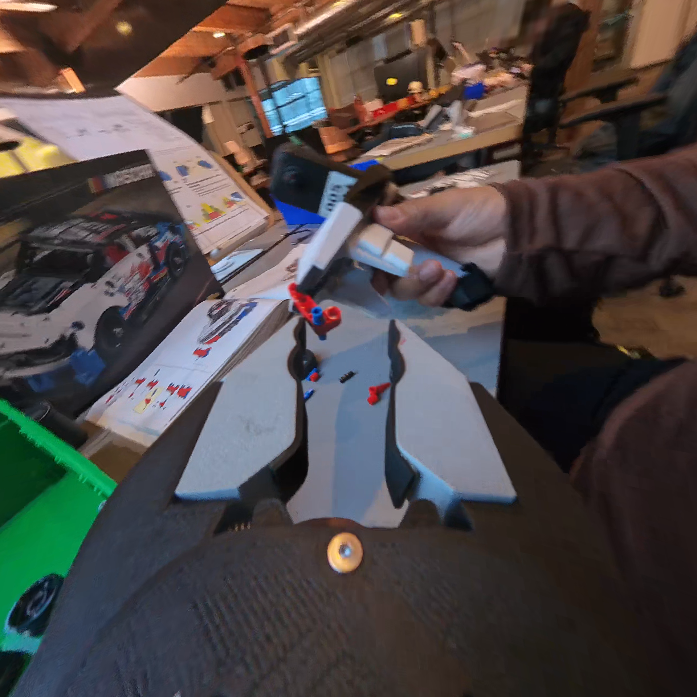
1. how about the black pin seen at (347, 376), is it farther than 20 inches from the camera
no
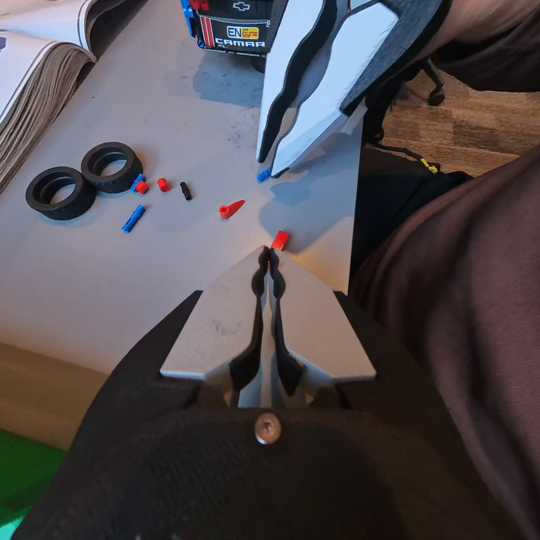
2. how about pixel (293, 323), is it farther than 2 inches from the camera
yes
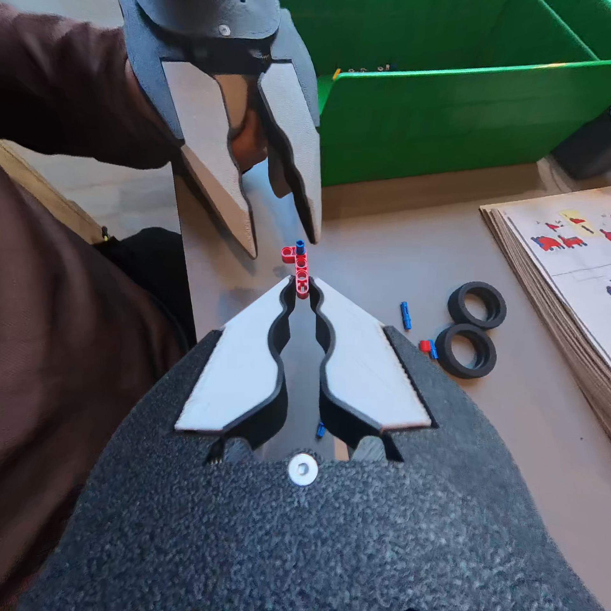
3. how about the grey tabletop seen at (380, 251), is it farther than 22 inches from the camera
no
